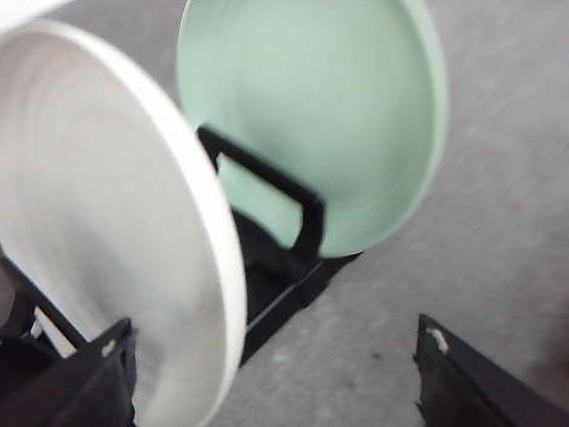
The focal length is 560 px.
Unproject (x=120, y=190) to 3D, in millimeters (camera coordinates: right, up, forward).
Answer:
(-80, 11, 270)

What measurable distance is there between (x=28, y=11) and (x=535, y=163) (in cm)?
53.5

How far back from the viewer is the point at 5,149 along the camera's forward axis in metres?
0.308

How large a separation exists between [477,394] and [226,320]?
0.386 feet

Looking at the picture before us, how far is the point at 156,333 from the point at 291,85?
178 millimetres

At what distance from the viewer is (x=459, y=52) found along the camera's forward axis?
21.26 inches

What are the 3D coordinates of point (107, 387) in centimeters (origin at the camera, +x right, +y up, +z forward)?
(-3.3, -3.2, 10.5)

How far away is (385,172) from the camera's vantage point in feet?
1.076

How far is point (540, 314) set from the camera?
0.351 metres

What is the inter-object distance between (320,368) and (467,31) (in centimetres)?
39.4

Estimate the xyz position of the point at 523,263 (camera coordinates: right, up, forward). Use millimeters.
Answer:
(159, -33, 377)

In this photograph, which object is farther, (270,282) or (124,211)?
(270,282)

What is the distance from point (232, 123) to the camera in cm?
38.8

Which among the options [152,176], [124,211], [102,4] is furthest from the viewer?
[102,4]

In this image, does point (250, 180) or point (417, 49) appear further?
point (250, 180)

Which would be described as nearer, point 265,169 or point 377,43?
point 377,43

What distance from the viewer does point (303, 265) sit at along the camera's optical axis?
349 mm

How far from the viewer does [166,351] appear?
265 millimetres

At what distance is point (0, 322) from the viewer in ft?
1.183

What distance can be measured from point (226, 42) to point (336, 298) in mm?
186

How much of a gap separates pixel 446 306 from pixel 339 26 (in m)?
0.186

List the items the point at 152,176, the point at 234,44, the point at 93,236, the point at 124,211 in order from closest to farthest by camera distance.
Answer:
the point at 152,176 < the point at 124,211 < the point at 93,236 < the point at 234,44

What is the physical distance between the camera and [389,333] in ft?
1.143
